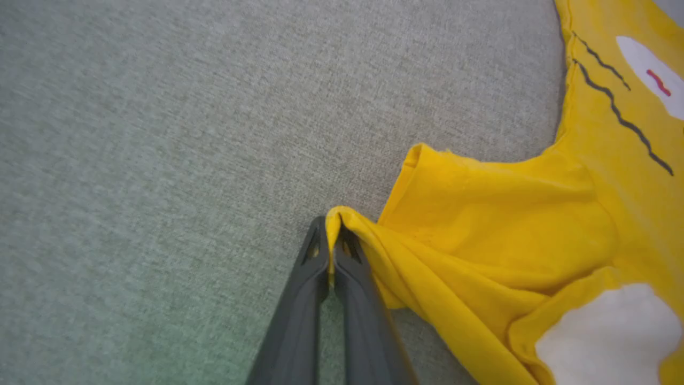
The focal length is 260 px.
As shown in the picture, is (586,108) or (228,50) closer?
(228,50)

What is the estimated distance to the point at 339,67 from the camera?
11.4 centimetres

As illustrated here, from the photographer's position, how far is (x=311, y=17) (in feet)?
0.393

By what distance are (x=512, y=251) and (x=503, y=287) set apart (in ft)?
0.055

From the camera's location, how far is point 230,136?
0.325 feet

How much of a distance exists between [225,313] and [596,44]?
0.245 m

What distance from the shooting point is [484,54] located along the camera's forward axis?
0.134m

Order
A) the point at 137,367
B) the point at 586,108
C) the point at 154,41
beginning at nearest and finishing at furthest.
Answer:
the point at 137,367 → the point at 154,41 → the point at 586,108

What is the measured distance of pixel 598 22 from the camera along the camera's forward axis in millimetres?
163

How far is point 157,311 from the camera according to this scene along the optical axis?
0.278ft

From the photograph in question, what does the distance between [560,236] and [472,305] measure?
50mm

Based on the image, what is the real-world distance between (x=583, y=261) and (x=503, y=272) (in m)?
0.038

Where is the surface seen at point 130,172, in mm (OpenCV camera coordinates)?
(-74, -5, 91)

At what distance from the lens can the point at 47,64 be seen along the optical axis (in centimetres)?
9.6

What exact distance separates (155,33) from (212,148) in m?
0.057

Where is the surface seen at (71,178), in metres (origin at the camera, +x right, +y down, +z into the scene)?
(-0.093, -0.003, 0.088)

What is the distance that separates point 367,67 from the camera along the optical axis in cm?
11.7

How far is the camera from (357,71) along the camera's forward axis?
115mm

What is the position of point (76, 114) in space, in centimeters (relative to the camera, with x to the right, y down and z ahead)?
(-9.7, -2.7, 9.3)

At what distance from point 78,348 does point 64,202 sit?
48 mm

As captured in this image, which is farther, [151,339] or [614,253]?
[614,253]

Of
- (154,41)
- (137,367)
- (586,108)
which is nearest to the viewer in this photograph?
(137,367)

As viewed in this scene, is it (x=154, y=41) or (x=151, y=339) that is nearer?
(x=151, y=339)
